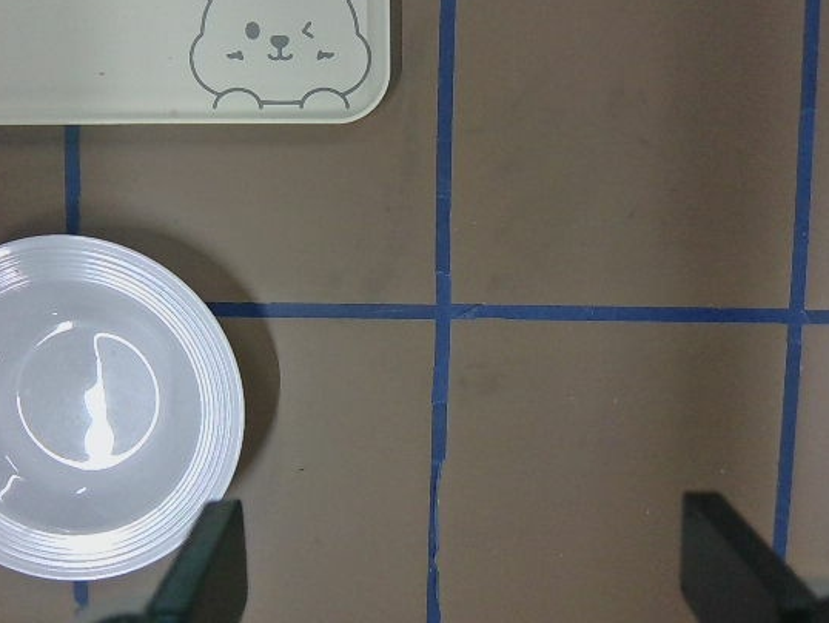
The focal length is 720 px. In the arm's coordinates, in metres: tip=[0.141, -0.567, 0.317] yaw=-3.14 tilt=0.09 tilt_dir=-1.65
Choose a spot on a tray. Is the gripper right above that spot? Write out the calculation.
Tray: at (85, 2)
Where the gripper would land: (422, 328)
Offset right in the image: about -0.212 m
Offset up in the image: about 0.216 m
Image right, in the arm's axes = (cos(yaw), sin(yaw)) = (cos(-3.14), sin(-3.14)) = (-1.000, -0.002)
Image up, in the arm's axes = (-sin(yaw), cos(yaw)) = (0.002, -1.000)
Move = offset right * image right + offset up * image up = -0.212 * (-1.000, -0.002) + 0.216 * (0.002, -1.000) = (0.212, -0.216) m
Target = tip + move = (0.141, -0.567) + (0.212, -0.216) = (0.353, -0.783) m
Length of the move = sqrt(0.212^2 + (-0.216)^2) = 0.303 m
Lined up (within 0.02 m)? 0.303 >= 0.02, so no
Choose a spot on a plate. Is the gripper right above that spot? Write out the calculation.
Plate: at (79, 398)
Where the gripper would land: (422, 328)
Offset right in the image: about -0.231 m
Offset up in the image: about -0.042 m
Image right, in the arm's axes = (cos(yaw), sin(yaw)) = (cos(-3.14), sin(-3.14)) = (-1.000, -0.002)
Image up, in the arm's axes = (-sin(yaw), cos(yaw)) = (0.002, -1.000)
Move = offset right * image right + offset up * image up = -0.231 * (-1.000, -0.002) + (-0.042) * (0.002, -1.000) = (0.231, 0.042) m
Target = tip + move = (0.141, -0.567) + (0.231, 0.042) = (0.372, -0.525) m
Length of the move = sqrt(0.231^2 + 0.042^2) = 0.235 m
Lined up (within 0.02 m)? 0.235 >= 0.02, so no
